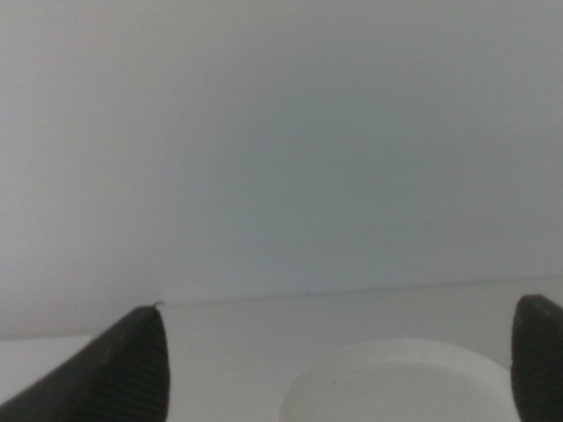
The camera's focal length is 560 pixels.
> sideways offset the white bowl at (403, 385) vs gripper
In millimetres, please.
right 64
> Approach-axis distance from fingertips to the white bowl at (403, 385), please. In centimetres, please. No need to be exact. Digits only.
28
